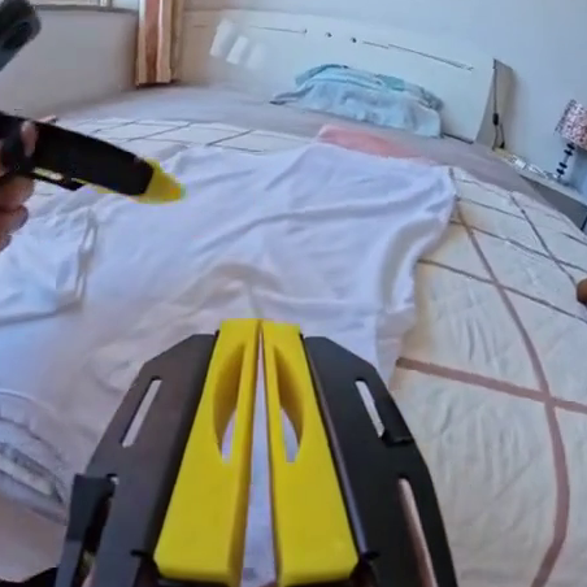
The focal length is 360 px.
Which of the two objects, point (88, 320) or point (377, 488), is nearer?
point (377, 488)

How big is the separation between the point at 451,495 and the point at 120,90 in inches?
90.18

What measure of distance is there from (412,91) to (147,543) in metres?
2.18

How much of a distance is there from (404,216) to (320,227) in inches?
5.77

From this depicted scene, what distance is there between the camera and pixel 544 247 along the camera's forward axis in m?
0.63

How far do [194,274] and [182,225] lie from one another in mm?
118

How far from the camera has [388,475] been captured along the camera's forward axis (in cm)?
6.9

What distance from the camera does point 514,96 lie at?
71.85 inches

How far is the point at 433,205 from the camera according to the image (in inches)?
21.96

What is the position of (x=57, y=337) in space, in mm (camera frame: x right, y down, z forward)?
(-191, 28, 256)

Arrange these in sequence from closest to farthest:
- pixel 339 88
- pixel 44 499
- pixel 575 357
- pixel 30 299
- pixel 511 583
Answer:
pixel 511 583, pixel 44 499, pixel 30 299, pixel 575 357, pixel 339 88

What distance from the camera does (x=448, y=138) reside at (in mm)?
1718

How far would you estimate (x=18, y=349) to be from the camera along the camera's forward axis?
24.3 cm

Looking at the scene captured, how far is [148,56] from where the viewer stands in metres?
1.83

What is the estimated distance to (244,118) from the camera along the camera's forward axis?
1.20m

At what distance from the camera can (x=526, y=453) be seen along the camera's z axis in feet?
0.75

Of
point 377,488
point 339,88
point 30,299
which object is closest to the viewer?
point 377,488

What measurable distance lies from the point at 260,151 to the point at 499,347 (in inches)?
26.38

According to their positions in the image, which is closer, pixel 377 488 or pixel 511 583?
pixel 377 488

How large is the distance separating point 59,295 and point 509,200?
1.01m

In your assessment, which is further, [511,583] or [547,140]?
[547,140]

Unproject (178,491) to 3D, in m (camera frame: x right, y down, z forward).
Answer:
(-0.023, 0.039, 0.062)

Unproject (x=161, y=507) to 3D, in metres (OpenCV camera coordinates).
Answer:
(-0.026, 0.041, 0.059)
